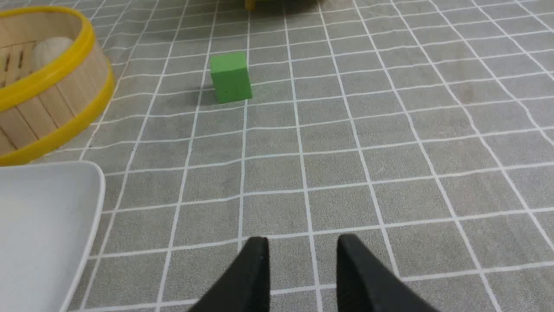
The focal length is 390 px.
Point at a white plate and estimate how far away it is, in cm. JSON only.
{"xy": [39, 225], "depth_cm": 29.3}
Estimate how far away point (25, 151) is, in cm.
35.4
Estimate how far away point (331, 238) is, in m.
0.267
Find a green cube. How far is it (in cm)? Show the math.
Position in the image: (230, 77)
Edges: (226, 53), (234, 101)
Size in the image = sqrt((234 - 226)^2 + (101 - 53)^2) = 49 px
Real size ≈ 4.9 cm
Depth = focal length * real size / size in the image = 390 * 4.9 / 49 = 39.0 cm
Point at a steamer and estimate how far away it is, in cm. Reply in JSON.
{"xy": [52, 108], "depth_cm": 35.8}
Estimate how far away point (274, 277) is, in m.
0.249
